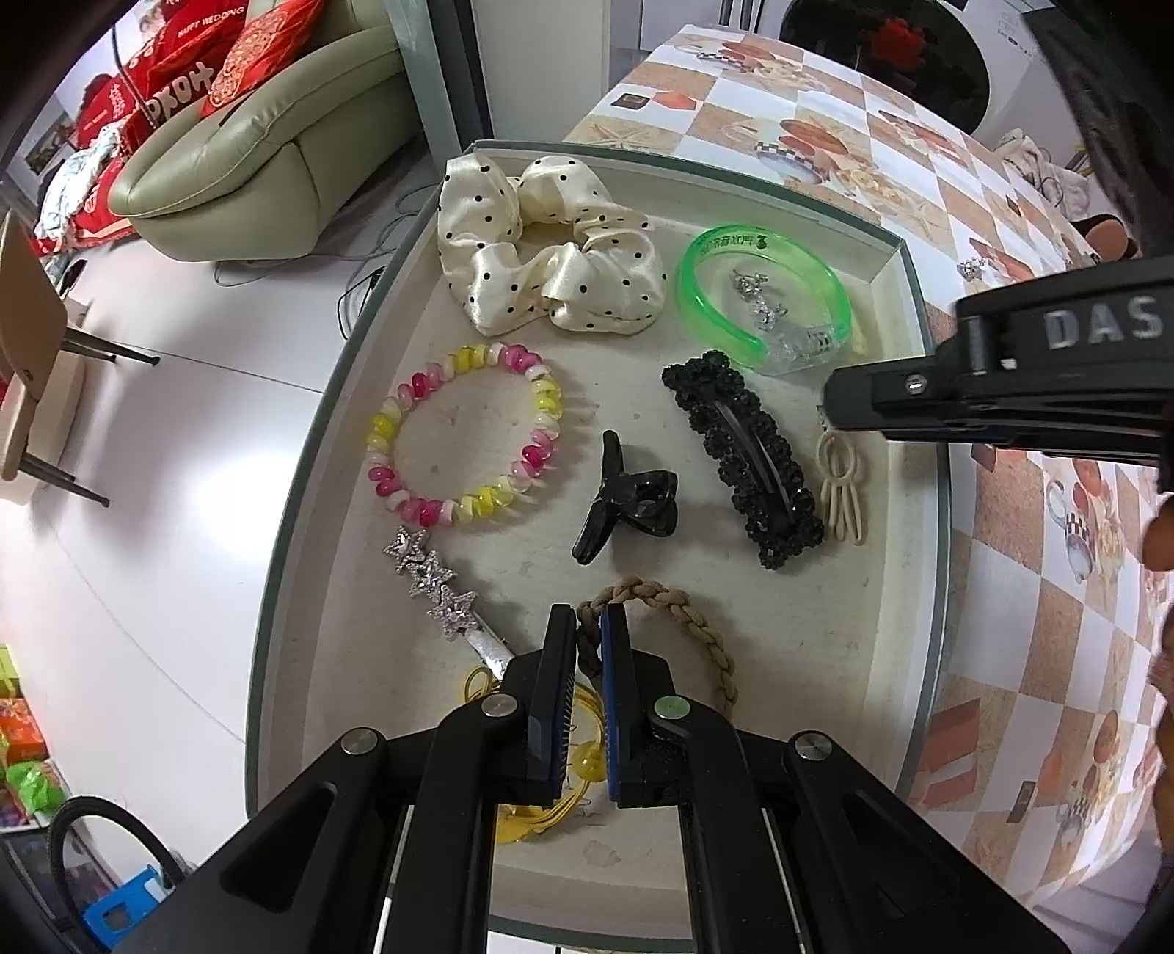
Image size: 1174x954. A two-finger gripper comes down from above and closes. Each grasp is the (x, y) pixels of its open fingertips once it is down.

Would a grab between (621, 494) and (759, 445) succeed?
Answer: No

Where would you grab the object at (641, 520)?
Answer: [[558, 490], [707, 527]]

